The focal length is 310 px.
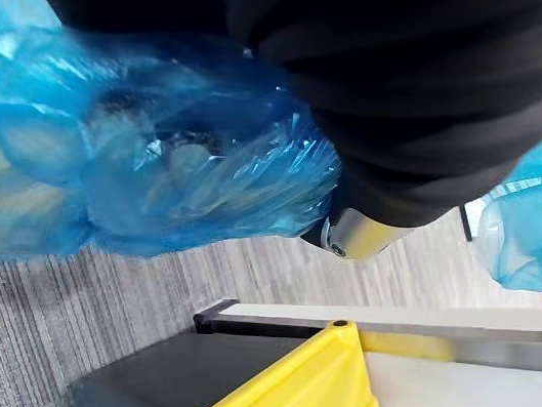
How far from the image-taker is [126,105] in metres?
0.113

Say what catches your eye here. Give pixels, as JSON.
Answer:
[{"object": "blue bag", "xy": [135, 154]}]

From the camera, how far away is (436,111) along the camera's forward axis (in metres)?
0.061

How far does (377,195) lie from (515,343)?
1.098 ft

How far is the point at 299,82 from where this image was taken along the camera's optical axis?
72mm

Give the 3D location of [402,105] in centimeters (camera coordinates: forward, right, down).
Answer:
(6.2, 2.6, -1.9)

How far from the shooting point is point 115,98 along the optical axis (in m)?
0.112

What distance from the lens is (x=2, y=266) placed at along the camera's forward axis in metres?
0.519

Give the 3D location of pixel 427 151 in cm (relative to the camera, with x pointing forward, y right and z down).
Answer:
(7.0, 3.5, -1.2)

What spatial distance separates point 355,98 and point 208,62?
0.058 m

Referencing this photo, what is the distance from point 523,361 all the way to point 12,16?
0.463 metres

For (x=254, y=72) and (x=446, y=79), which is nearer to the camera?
(x=446, y=79)

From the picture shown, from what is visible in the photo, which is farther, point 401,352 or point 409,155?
point 401,352

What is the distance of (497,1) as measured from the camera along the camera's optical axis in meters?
0.047

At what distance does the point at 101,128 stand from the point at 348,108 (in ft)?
0.308

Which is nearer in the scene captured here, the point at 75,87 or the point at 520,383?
the point at 75,87

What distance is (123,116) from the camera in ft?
0.379

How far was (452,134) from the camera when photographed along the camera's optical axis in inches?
2.61
